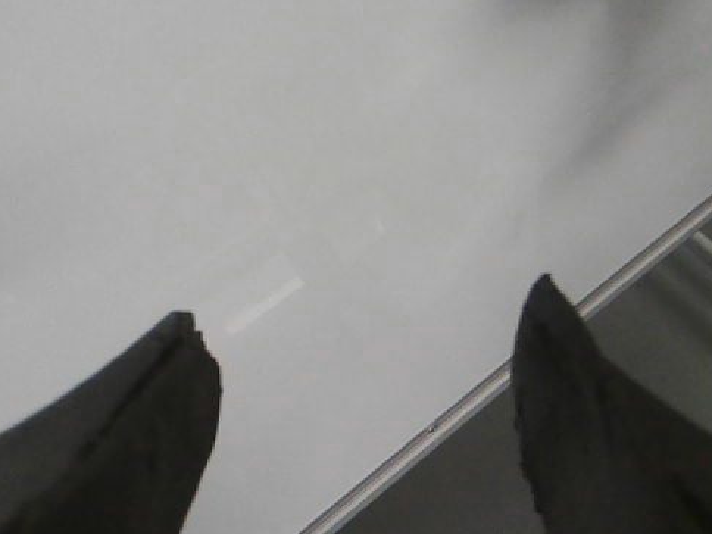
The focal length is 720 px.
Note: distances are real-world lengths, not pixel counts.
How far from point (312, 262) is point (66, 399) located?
270 mm

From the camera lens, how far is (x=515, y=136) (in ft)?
1.297

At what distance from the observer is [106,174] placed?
29.0 centimetres

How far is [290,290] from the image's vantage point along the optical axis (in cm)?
35.9

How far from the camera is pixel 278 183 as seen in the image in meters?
0.332

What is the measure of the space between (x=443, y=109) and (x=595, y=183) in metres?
0.133

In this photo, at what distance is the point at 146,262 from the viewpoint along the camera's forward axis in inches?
12.36

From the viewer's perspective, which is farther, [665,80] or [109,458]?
[665,80]

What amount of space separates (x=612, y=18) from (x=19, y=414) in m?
0.359

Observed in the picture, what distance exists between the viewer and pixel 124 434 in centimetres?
8.8

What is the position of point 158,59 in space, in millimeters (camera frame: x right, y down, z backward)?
(-79, -82, -282)

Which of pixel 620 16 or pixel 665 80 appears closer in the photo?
pixel 620 16

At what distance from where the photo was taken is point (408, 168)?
0.367m

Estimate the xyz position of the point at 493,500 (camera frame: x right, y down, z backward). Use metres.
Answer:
(0.200, 0.337, -1.087)

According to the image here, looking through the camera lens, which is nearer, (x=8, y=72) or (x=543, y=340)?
(x=543, y=340)

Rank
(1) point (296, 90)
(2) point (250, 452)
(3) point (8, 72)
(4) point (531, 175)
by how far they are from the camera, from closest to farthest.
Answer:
(3) point (8, 72) < (1) point (296, 90) < (2) point (250, 452) < (4) point (531, 175)

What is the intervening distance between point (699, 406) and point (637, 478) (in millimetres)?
1186

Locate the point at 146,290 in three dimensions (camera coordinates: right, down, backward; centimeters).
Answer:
(-9.1, 1.0, -31.9)

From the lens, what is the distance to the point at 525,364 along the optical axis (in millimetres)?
118

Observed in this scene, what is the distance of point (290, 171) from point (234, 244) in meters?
0.043

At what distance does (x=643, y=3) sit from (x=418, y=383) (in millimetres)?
256

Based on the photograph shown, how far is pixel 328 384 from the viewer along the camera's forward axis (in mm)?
395

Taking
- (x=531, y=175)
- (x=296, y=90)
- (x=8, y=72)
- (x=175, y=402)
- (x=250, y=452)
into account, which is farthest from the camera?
(x=531, y=175)
